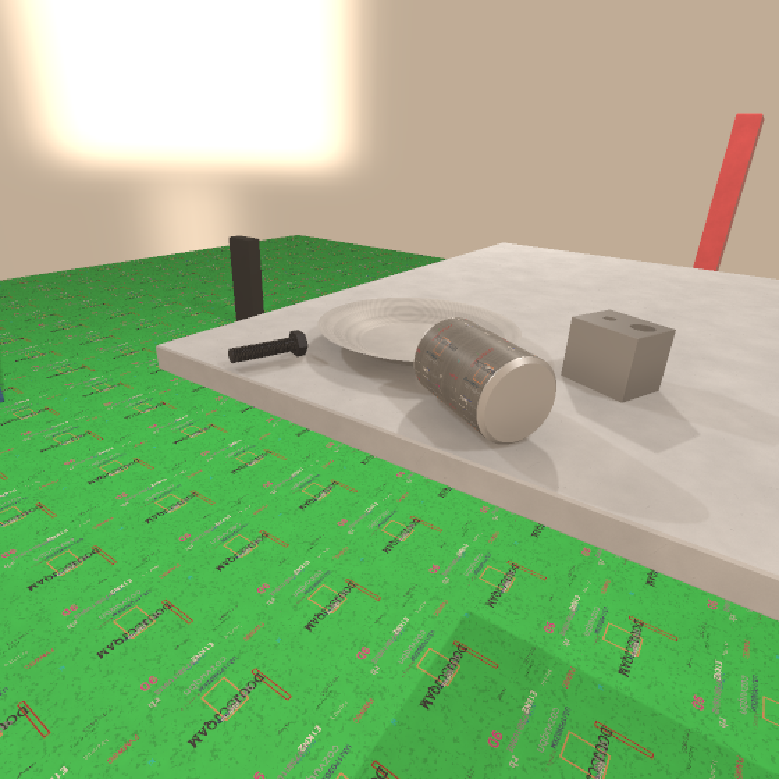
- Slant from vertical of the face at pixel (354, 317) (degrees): 65
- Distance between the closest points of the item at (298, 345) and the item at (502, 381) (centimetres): 14.3
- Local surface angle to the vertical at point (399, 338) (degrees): 90
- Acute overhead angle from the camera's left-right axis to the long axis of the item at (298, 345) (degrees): 36
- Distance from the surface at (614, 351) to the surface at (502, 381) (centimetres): 16.9
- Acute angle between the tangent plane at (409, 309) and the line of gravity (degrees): 65
